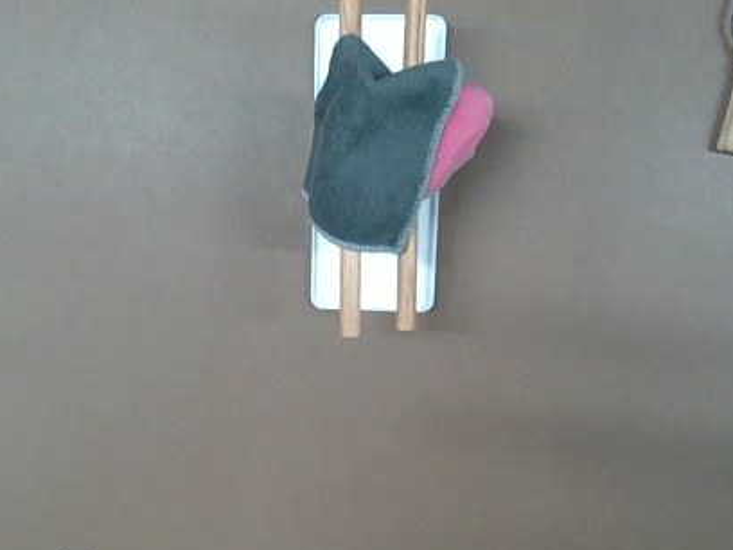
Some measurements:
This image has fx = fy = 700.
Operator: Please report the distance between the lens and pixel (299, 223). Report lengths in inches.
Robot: 23.8 inches.
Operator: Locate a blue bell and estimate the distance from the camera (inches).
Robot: No blue bell in this image.
